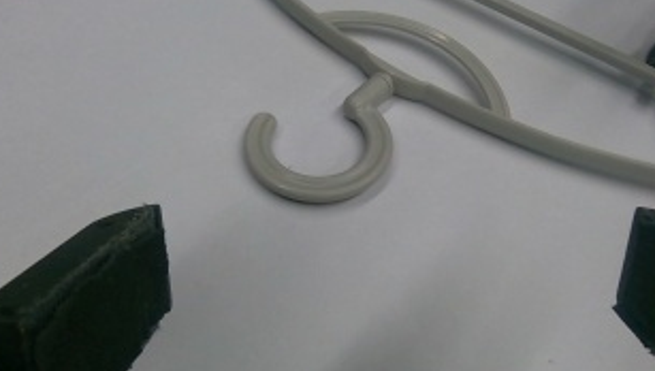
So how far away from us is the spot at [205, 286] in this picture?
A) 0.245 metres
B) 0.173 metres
B) 0.173 metres

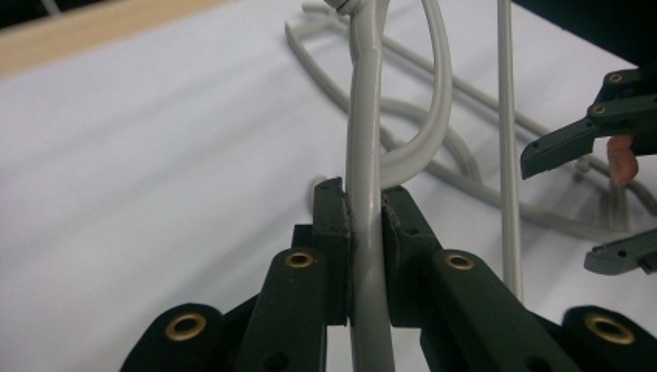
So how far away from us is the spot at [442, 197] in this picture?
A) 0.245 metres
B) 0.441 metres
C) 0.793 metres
A) 0.245 metres

